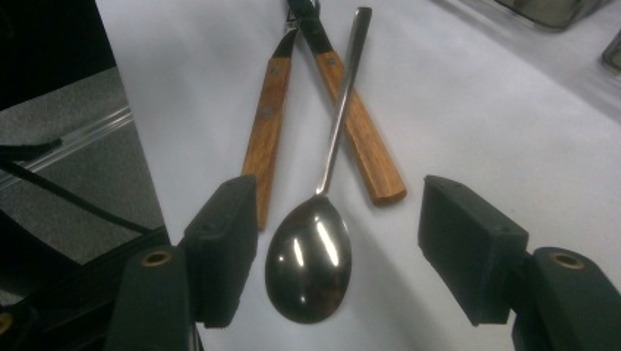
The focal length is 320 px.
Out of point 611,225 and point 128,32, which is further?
point 128,32

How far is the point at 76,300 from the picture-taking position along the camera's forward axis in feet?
0.981

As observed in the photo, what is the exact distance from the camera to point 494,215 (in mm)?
74

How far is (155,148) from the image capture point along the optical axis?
0.188 metres

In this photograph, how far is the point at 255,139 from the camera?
0.162 meters

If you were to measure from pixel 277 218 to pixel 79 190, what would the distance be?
1.120 metres

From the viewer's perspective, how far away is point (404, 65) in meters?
0.191

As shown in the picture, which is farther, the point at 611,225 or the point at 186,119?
the point at 186,119

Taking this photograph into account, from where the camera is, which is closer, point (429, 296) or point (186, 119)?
point (429, 296)

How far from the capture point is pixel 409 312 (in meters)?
0.126

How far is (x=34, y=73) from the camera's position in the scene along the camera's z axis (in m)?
1.067

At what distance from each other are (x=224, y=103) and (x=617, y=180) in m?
0.202

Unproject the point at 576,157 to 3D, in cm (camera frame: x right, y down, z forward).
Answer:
(12.4, -0.9, 14.7)

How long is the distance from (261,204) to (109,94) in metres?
1.321

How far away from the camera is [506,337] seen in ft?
0.382

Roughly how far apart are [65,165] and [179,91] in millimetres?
1137

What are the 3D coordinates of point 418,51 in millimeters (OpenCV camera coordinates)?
(66, -76, 195)
